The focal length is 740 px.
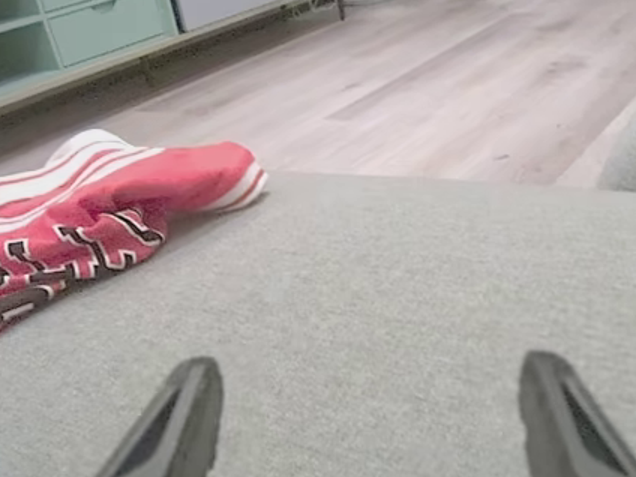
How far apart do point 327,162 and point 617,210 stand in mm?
1330

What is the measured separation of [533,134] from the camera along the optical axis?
1.650 m

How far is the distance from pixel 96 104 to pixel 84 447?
246.7cm

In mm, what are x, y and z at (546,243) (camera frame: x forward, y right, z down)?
(357, 112, 3)

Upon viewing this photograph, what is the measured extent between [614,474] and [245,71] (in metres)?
2.744

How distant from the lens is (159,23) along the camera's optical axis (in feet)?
8.359

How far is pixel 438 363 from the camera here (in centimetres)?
27.6

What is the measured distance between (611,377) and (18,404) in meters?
0.240

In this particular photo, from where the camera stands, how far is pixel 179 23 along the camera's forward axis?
2605mm

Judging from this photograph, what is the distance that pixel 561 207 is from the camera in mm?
403

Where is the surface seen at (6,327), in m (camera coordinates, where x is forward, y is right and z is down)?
(0.382, -0.159, 0.046)

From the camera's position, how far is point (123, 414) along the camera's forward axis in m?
0.291

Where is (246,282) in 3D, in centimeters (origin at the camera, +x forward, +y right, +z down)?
(37.1, -3.6, 2.3)

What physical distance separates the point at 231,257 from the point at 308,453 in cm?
17.3

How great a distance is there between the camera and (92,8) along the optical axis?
2340 mm

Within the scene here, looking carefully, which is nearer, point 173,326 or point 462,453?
point 462,453

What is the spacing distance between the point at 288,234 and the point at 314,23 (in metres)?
3.095

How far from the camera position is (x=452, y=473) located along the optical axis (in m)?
0.224

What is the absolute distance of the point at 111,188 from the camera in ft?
1.351
